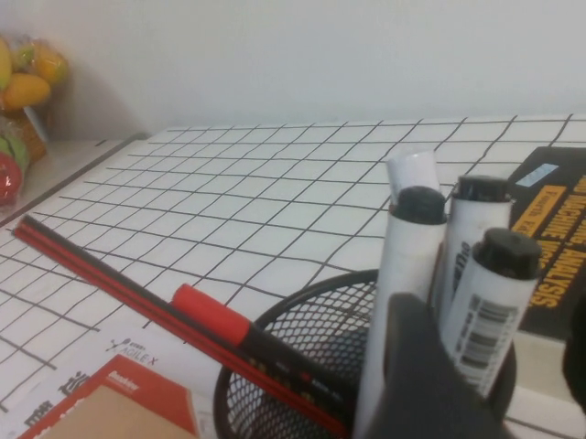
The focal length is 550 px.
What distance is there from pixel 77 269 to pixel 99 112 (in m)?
0.916

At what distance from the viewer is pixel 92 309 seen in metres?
0.456

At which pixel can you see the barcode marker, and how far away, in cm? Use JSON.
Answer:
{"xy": [492, 296], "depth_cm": 12.5}

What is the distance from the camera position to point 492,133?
517mm

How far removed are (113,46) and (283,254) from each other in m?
0.604

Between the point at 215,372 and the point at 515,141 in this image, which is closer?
the point at 215,372

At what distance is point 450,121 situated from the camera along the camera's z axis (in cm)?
57.2

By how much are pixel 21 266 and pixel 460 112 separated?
1.597ft

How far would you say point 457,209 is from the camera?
0.491 feet

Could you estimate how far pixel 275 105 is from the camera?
74.2 cm

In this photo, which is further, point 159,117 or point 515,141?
point 159,117

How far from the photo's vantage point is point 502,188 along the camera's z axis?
0.147m

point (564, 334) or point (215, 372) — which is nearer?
point (564, 334)

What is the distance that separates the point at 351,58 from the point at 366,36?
3.5 centimetres

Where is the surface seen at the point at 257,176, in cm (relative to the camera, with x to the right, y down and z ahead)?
(-3.0, -5.4, 60.5)

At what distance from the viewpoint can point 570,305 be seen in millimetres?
255

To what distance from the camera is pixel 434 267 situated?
15.3cm

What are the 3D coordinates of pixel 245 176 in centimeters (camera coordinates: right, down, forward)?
(-4.4, -5.5, 61.6)
